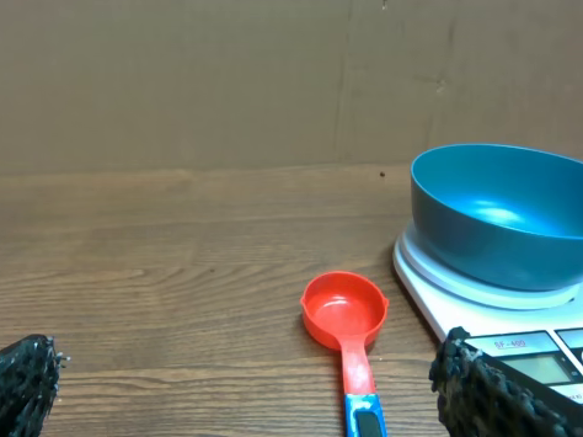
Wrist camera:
Which side should the white scale @ (562, 332) be moved toward, right or left in this photo, to come in line with the gripper? left
With the blue bowl @ (529, 217) fixed, is moving the gripper to the right what it would take to align them? yep
do the fingertips undershoot the white scale @ (562, 332) when the gripper goes 0.1 m forward? yep
Considering only the vertical axis of the image, is the blue bowl @ (529, 217) down or up from the white scale @ (562, 332)? up
